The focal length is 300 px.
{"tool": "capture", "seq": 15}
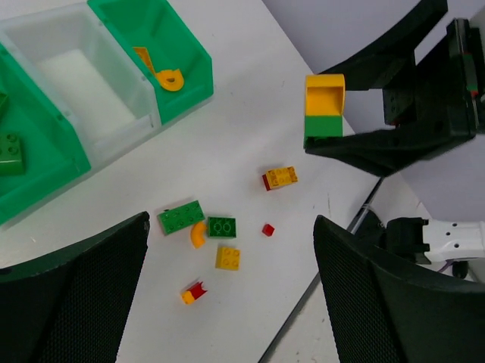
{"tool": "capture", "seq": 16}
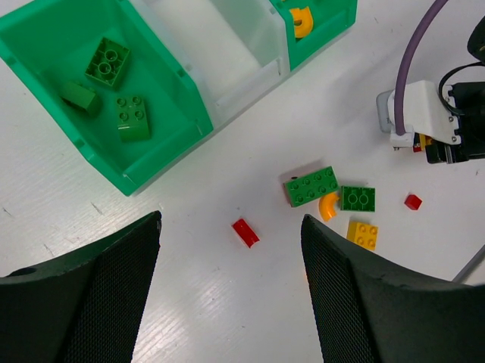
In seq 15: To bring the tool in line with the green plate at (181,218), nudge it left.
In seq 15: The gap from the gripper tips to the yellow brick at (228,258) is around 323 mm.
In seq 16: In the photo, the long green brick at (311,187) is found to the right of the gripper.
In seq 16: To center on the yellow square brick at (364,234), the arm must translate right.
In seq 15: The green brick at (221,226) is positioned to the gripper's left.
